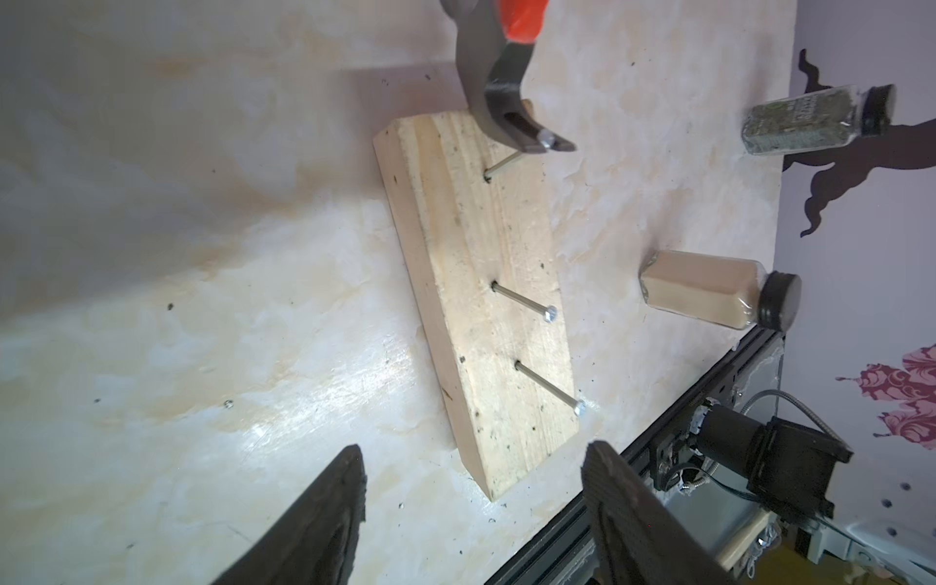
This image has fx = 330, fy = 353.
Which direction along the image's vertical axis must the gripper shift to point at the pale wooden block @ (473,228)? Head up to aim at the pale wooden block.
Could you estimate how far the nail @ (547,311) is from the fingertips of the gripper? I'd put it at 3.8 in.
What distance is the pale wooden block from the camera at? Looks like 6.5 in.
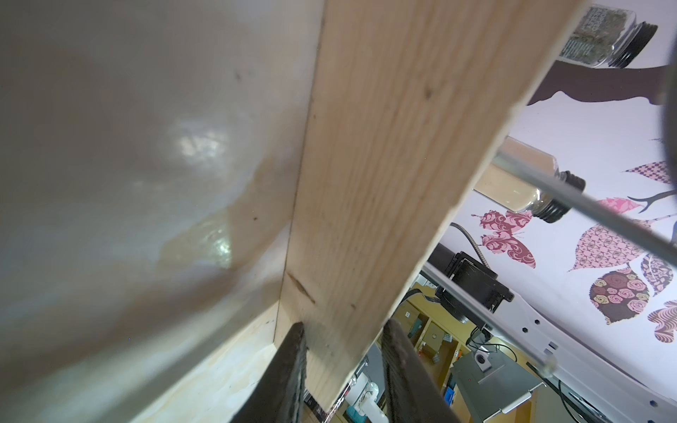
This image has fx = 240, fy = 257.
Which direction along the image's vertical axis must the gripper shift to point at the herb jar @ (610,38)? Head up to aim at the herb jar @ (610,38).
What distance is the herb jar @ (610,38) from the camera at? Looks like 10.8 in.
